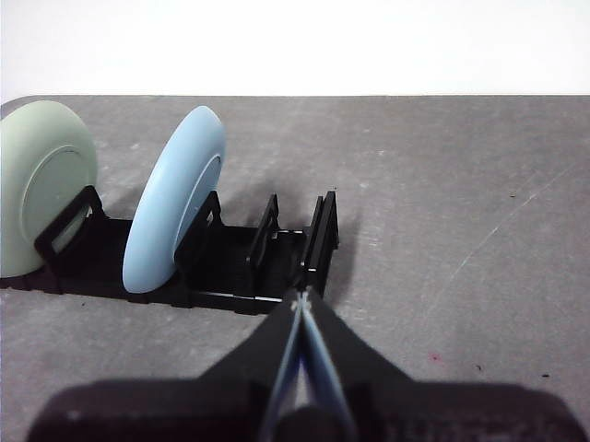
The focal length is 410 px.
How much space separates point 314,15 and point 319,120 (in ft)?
0.592

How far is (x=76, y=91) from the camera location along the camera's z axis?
92.8cm

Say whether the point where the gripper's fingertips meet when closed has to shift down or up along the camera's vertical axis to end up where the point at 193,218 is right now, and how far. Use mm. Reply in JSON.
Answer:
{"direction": "up", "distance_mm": 27}

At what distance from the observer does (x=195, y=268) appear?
45.5 cm

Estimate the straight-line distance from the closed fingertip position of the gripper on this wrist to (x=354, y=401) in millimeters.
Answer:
68

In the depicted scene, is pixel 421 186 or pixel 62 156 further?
pixel 421 186

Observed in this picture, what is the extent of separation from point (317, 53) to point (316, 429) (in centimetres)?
75.3

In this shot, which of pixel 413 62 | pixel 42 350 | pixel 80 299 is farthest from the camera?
pixel 413 62

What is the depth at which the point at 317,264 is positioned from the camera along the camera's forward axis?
1.231ft

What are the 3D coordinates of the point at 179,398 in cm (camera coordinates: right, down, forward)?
(-1.6, 2.3, 5.4)

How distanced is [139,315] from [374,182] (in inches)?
13.50

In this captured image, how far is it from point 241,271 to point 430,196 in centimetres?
26.5

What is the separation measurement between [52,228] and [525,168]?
1.943ft

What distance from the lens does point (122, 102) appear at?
86.9cm

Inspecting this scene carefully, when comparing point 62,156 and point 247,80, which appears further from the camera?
point 247,80

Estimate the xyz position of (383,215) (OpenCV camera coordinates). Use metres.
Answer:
(0.103, -0.006, 0.528)

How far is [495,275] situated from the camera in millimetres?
438

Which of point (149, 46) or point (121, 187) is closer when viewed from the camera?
point (121, 187)

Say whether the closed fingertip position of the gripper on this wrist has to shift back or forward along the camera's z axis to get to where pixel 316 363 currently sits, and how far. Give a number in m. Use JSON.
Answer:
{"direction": "back", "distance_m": 0.036}

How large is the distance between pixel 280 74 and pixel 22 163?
1.716 ft

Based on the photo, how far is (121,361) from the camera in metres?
0.405

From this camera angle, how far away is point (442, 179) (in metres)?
0.569

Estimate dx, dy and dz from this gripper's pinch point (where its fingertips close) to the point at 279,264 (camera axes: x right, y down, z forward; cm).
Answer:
(-2.5, 2.5, 33.7)

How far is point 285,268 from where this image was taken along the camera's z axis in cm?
46.6

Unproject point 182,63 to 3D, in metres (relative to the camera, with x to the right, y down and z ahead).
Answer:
(-0.238, -0.313, 0.832)

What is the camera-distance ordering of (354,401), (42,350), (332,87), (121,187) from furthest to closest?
(332,87), (121,187), (42,350), (354,401)

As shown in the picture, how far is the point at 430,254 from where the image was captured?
469mm
